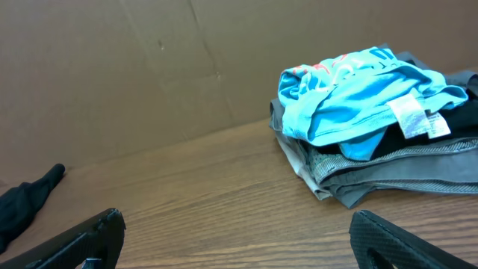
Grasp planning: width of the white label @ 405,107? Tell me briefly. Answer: The breadth of the white label @ 405,107 is about 1.1 inches.
